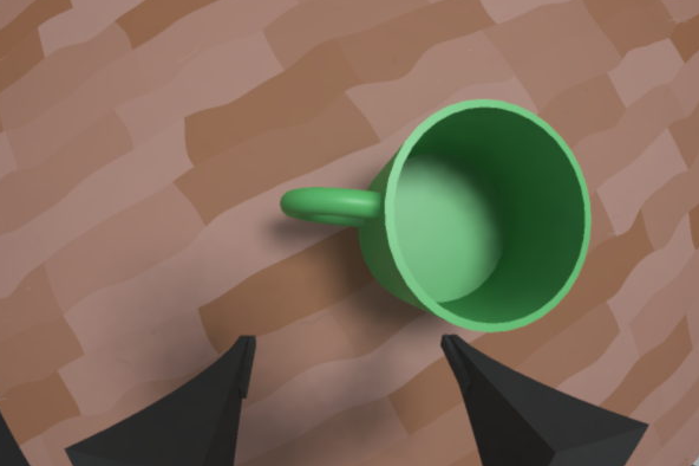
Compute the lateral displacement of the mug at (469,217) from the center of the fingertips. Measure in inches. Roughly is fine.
Right 3 in.
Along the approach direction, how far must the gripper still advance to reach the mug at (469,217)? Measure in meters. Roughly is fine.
~0.08 m.
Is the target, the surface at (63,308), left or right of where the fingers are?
Left.
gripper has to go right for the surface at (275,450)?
No.
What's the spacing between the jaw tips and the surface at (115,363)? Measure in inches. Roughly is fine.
~6 in.
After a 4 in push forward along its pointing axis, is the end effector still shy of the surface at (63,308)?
No.
